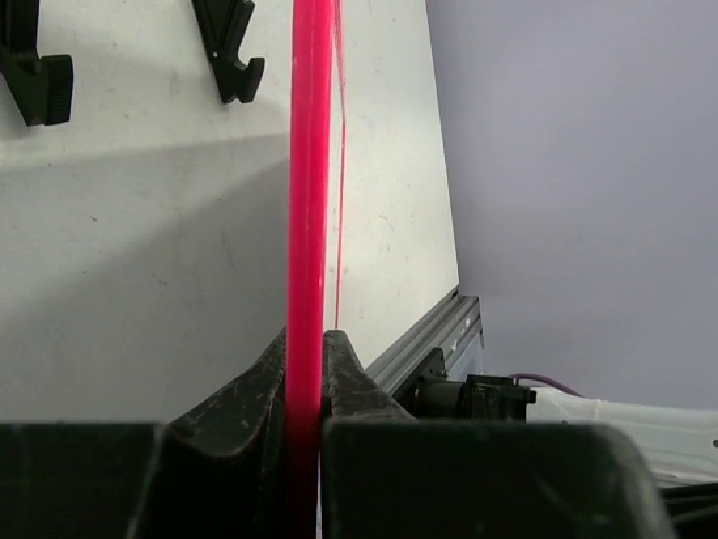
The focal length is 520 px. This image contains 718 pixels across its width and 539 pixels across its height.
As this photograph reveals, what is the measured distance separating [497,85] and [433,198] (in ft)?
0.63

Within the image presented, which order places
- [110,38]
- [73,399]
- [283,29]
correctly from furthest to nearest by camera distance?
[283,29]
[110,38]
[73,399]

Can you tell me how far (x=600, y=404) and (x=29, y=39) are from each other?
507 mm

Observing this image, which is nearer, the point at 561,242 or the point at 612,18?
the point at 612,18

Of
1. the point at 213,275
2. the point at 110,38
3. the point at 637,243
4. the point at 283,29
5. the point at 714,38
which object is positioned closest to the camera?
the point at 110,38

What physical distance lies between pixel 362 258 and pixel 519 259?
0.37 m

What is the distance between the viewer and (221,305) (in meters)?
0.35

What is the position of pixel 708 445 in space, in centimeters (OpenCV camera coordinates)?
(28.3, 14.3, 42.3)

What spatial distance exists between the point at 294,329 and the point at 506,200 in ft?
2.45

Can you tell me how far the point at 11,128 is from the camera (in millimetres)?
229

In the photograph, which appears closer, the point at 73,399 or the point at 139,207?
the point at 73,399

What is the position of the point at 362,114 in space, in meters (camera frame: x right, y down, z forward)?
(0.004, -0.162, 0.543)

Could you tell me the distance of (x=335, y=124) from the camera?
493 mm

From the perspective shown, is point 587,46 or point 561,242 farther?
point 561,242

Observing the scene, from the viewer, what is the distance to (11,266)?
0.743 feet

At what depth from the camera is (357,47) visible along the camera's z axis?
539 mm

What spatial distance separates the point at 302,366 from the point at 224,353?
27.6 cm

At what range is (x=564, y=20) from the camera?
69.4cm

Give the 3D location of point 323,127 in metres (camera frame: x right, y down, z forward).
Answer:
(-0.006, -0.023, 0.084)

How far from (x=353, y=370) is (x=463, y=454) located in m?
0.07

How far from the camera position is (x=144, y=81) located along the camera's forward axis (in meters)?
0.30

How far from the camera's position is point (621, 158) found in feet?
2.33

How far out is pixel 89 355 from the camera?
25.9 cm
